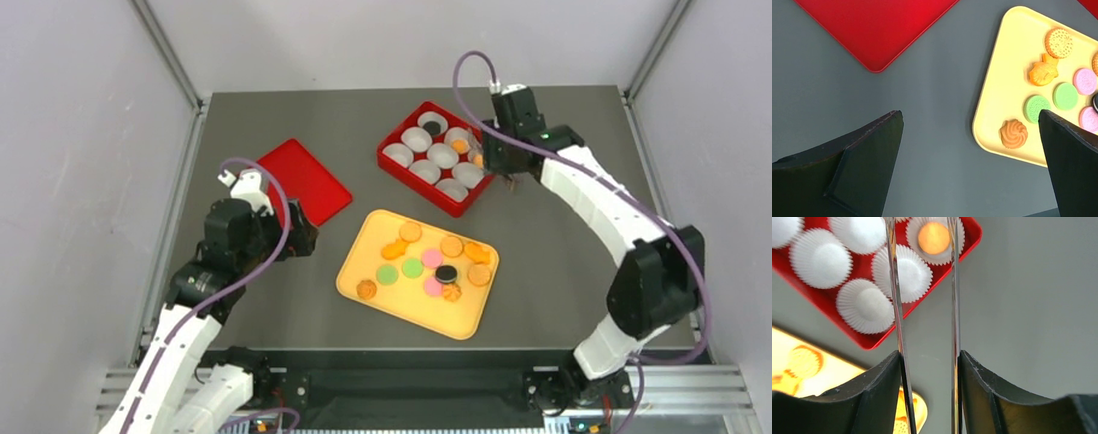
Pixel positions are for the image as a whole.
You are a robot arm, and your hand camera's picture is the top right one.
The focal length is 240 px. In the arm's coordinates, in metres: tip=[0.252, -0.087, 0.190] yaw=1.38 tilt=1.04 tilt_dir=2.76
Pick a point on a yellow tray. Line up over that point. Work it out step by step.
Yellow tray: at (1005, 70)
Where the gripper would land: (931, 117)
Error right in the image ≈ 0.107 m
Error up in the image ≈ 0.070 m
Image right, in the arm's axes = (cos(yaw), sin(yaw)) = (cos(1.38), sin(1.38)) = (0.190, 0.982)
Image up, in the arm's axes = (-sin(yaw), cos(yaw)) = (-0.982, 0.190)
Move = error right × image right + error up × image up = 0.107 × (0.190, 0.982) + 0.070 × (-0.982, 0.190) = (-0.048, 0.118) m
Goal = tip + move = (0.252, -0.087) + (-0.048, 0.118) = (0.204, 0.031) m
Distance to move = √((-0.048)² + 0.118²) = 0.127 m
Lined up already (within 0.02 m)? 0.127 ≥ 0.02, so no
